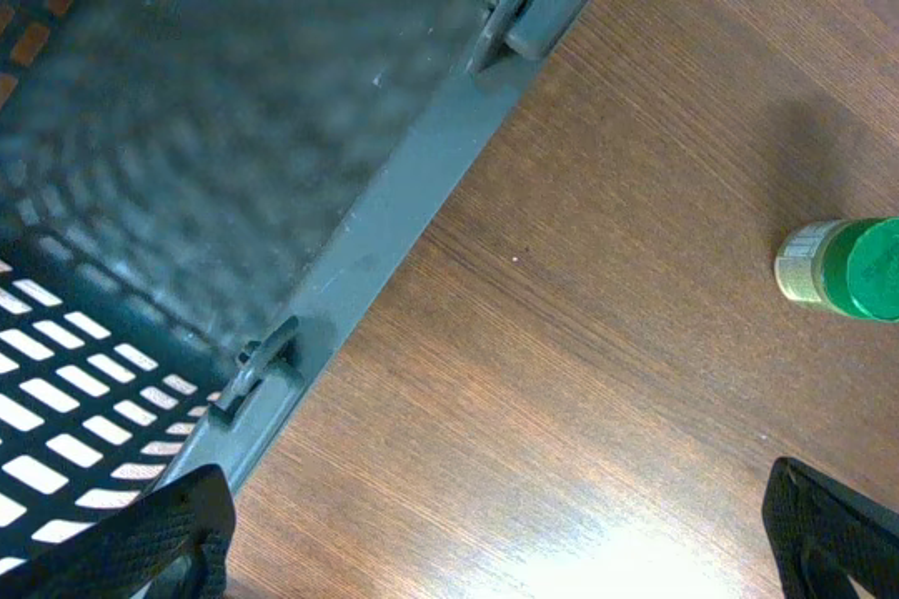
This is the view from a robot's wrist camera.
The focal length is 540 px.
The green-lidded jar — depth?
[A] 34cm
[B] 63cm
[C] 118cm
[A] 34cm
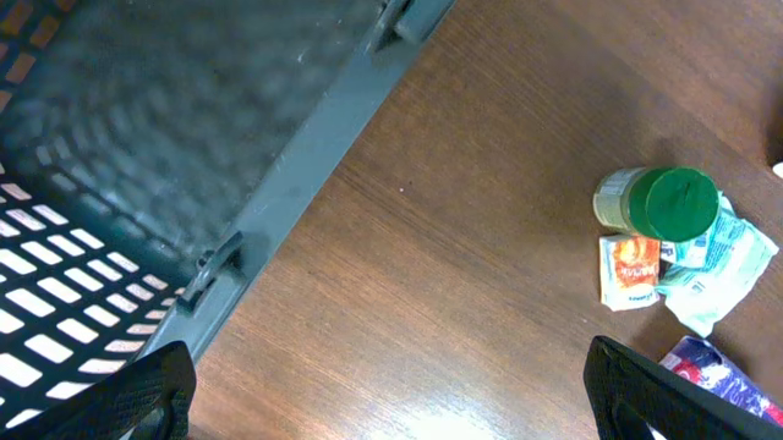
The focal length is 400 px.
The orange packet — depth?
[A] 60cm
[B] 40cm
[B] 40cm
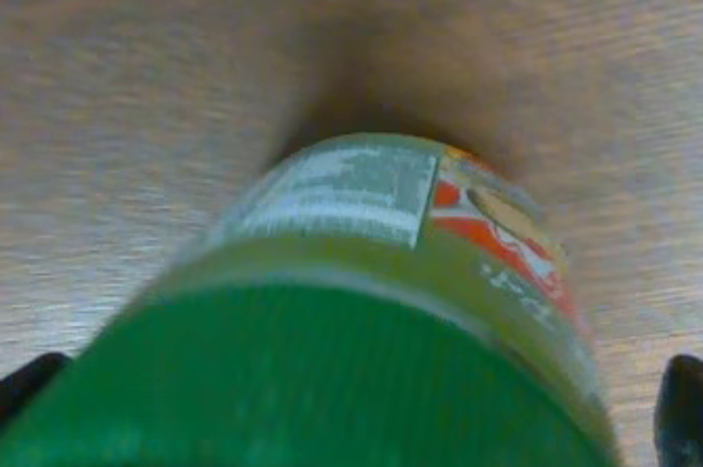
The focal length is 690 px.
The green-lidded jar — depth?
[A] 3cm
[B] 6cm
[B] 6cm
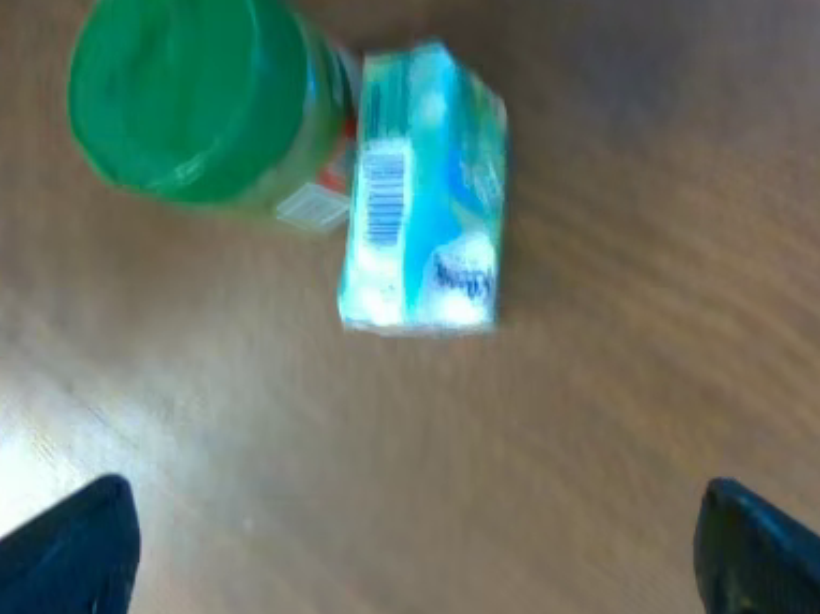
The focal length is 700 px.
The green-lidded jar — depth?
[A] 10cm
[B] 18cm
[B] 18cm
